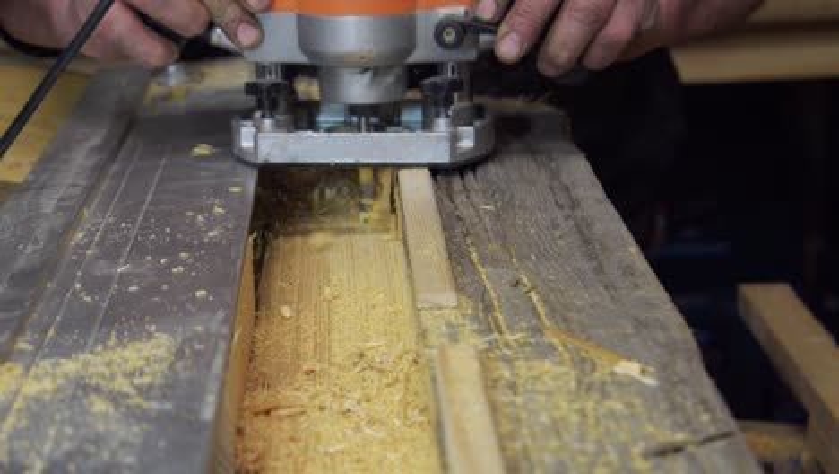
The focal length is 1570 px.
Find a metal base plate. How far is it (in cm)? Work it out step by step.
Location: (364, 146)
Edge pixels: (233, 146), (493, 144)
Size in pixels = √((493 − 233)² + (146 − 144)²) = 260 px
Actual size ≈ 15.8 cm
Distance = focal length × actual size ÷ size in pixels = 1570 × 15.8 ÷ 260 = 95.4 cm
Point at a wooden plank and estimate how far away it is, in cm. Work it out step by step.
Location: (425, 241)
Edge pixels: (411, 169), (438, 307)
Size in pixels = √((438 − 411)² + (307 − 169)²) = 141 px
Actual size ≈ 7.7 cm
Distance = focal length × actual size ÷ size in pixels = 1570 × 7.7 ÷ 141 = 85.7 cm
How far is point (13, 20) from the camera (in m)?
1.114
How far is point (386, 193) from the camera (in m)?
0.981
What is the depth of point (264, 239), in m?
0.945
